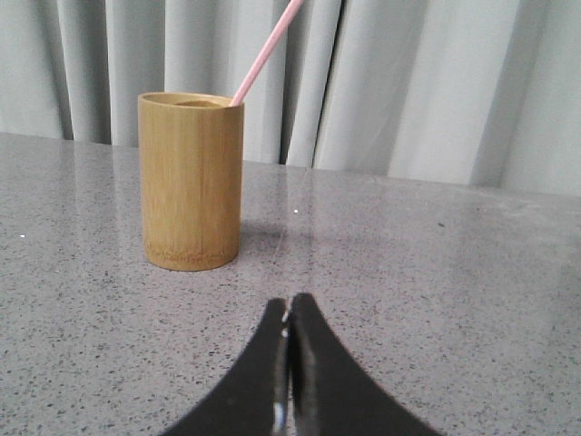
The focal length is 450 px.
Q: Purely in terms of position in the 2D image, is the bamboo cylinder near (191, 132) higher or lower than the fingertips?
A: higher
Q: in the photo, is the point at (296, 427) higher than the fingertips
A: no
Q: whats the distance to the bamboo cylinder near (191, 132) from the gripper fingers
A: approximately 219 mm
